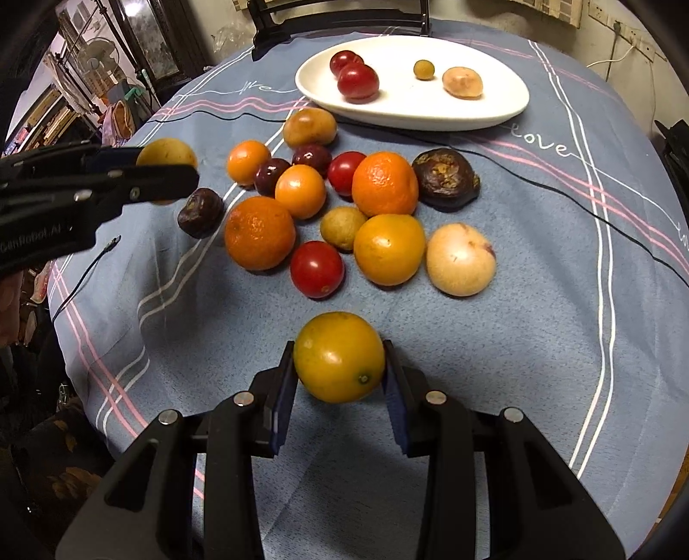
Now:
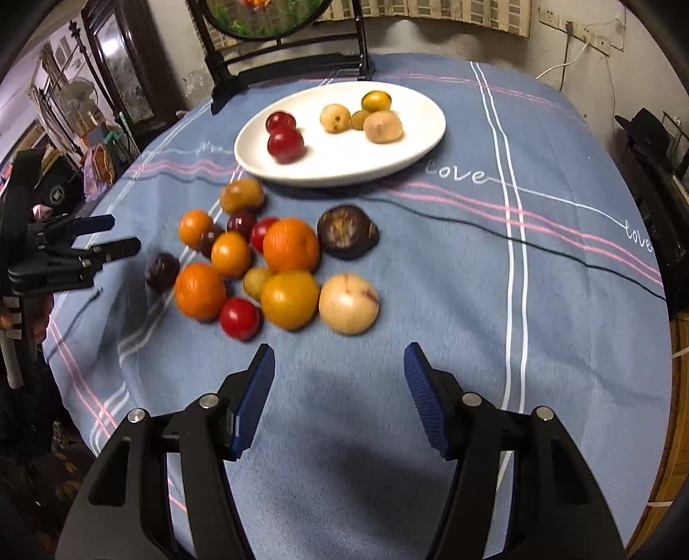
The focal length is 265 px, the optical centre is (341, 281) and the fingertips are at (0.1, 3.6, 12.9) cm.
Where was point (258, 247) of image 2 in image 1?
[338, 184]
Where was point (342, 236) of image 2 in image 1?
[447, 182]
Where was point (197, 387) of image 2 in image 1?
[248, 359]
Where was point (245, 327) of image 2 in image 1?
[328, 280]
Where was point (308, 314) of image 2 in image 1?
[415, 267]
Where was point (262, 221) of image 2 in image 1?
[343, 155]
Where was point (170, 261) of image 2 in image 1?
[212, 199]
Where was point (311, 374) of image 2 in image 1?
[414, 343]
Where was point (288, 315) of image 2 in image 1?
[395, 265]
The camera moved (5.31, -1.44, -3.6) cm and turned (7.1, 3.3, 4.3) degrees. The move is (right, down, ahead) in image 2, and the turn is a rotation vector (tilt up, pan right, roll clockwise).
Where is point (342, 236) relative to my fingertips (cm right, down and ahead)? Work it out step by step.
Same point in image 1: (447, 182)
Lens distortion: too large to triangulate
Depth ≈ 19.6 cm
Right of the camera = (x - centre x) × depth / focal length = (342 - 341) × 19.6 / 265 = 0.1 cm
Down from the camera = (y - centre y) × depth / focal length = (236 - 281) × 19.6 / 265 = -3.3 cm
From the fingertips = (right, down, depth) - fingertips = (0.1, -3.3, 19.6) - (0.1, 3.6, 12.9) = (0.0, -6.9, 6.7) cm
Would closing now pinch that exact spot? no
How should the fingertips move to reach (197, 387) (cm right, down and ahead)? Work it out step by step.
Same point in image 1: (248, 359)
Lens distortion: too large to triangulate
Depth ≈ 17.1 cm
Right of the camera ≈ -11.2 cm
Down from the camera ≈ 8.2 cm
From the fingertips = (right, down, depth) - fingertips = (-11.2, 8.2, 17.1) - (0.1, 3.6, 12.9) = (-11.3, 4.6, 4.2) cm
Would closing now pinch that exact spot? no
